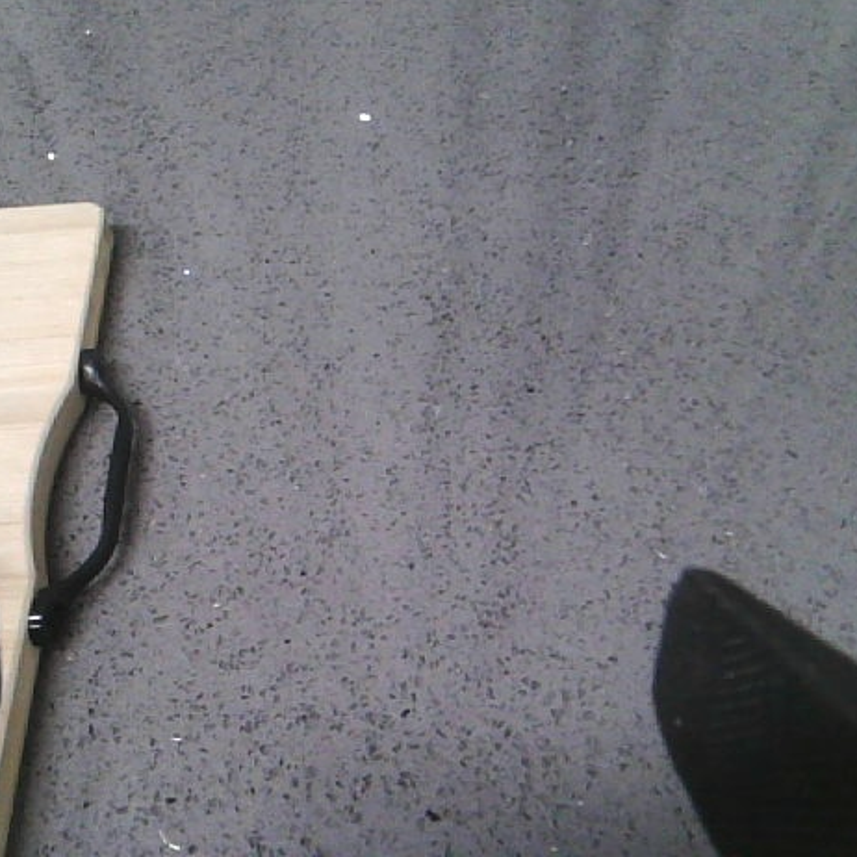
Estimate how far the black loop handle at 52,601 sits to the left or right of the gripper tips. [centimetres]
Around 9 cm left.

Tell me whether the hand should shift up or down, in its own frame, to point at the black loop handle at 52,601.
You'd move down.

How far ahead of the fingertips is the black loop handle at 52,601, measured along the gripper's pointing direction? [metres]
0.14 m or so.

